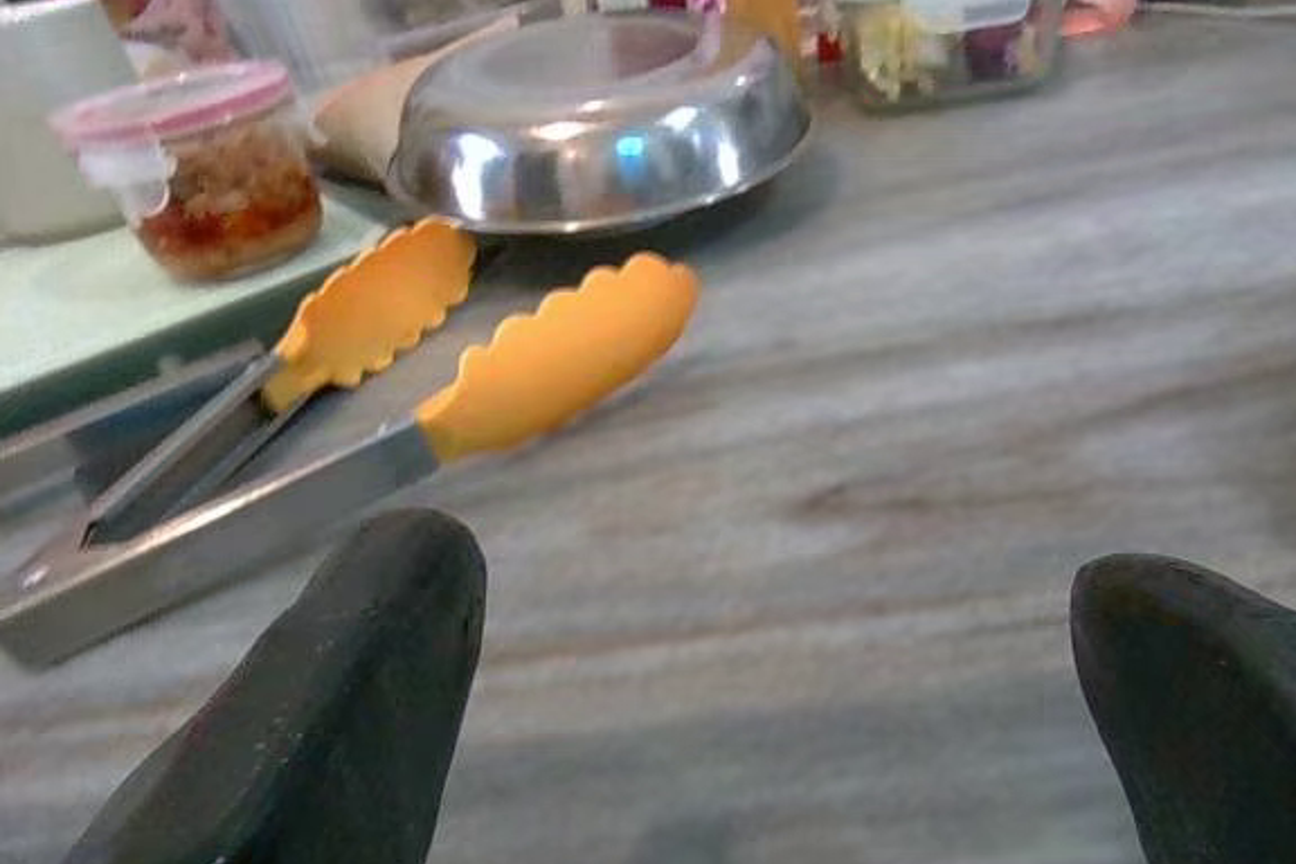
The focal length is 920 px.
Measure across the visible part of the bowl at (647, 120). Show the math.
Physical span ≈ 15.1 cm
Endpoints: (401, 131), (808, 114)
Apparent span = √((808 − 401)² + (131 − 114)²) = 407 px
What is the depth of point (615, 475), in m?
0.226
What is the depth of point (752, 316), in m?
0.281
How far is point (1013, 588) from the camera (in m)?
0.178
